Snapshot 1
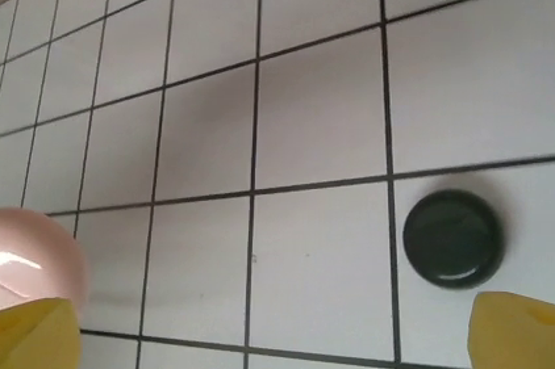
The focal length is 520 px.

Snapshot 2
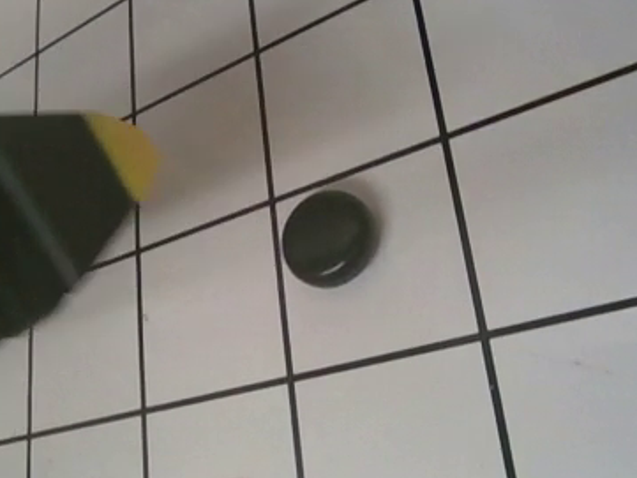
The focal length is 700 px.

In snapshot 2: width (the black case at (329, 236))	1.9 inches
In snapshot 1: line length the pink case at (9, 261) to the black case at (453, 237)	7.7 inches
